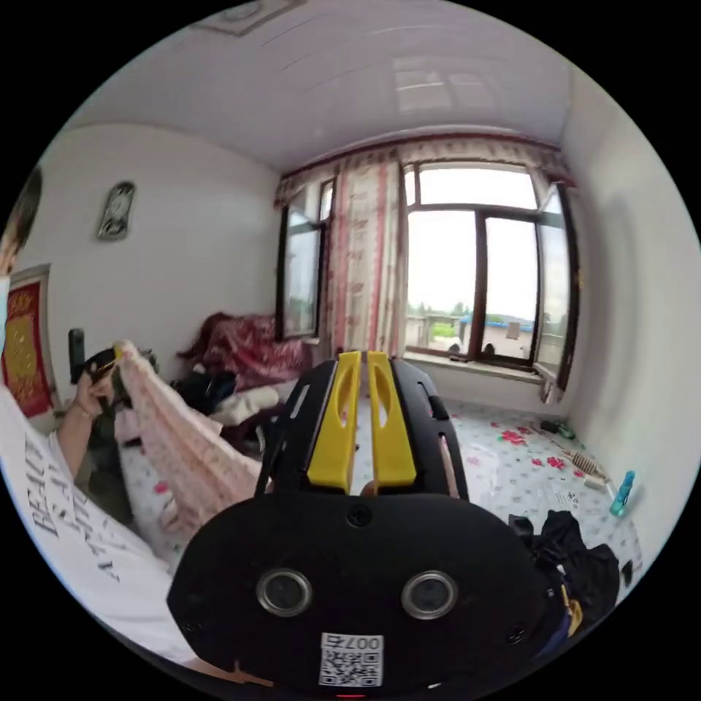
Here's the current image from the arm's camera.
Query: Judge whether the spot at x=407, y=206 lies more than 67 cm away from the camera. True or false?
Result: True.
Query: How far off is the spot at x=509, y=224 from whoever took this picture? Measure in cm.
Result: 132.5 cm.
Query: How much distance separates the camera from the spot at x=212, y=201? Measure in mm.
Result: 1397 mm.
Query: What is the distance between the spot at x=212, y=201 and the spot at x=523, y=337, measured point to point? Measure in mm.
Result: 3277 mm.
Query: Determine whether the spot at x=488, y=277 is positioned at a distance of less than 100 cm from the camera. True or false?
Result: False.
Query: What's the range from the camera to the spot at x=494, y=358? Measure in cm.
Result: 163.4 cm.
